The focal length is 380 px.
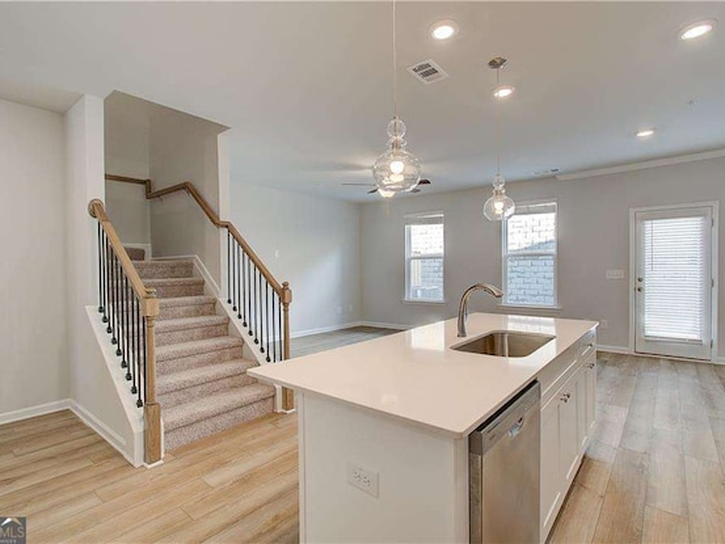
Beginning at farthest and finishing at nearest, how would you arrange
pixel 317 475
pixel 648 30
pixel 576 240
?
pixel 576 240
pixel 648 30
pixel 317 475

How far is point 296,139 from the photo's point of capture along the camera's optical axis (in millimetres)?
4070

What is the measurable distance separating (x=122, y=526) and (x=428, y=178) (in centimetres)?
533

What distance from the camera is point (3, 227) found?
316 cm

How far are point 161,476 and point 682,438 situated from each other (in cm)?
362

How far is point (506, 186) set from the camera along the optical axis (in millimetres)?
6388

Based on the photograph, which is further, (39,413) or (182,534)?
(39,413)

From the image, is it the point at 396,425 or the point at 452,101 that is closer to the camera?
the point at 396,425

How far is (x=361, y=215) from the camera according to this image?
8234 mm

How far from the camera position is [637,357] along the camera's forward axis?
5140 millimetres

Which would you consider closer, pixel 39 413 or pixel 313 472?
pixel 313 472

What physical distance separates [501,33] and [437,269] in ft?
17.2

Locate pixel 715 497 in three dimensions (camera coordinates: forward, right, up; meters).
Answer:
(2.13, 1.96, -1.25)

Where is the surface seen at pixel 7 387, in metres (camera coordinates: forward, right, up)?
(3.17, -2.91, -0.95)

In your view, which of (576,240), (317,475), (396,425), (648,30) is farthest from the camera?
(576,240)

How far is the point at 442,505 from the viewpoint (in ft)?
3.73

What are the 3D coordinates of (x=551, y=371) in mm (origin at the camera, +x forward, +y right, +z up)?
(1779, 876, -461)

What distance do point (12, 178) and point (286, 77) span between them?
2.48m

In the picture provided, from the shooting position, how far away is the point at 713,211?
15.4 feet

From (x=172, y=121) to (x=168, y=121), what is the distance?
108mm

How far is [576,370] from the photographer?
2214 millimetres

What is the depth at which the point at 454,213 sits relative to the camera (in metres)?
6.92

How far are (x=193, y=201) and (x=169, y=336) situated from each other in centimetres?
170
